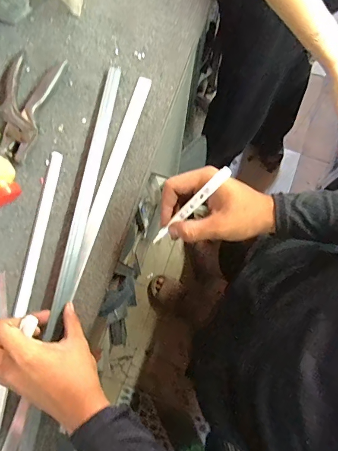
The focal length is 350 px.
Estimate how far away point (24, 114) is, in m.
0.501
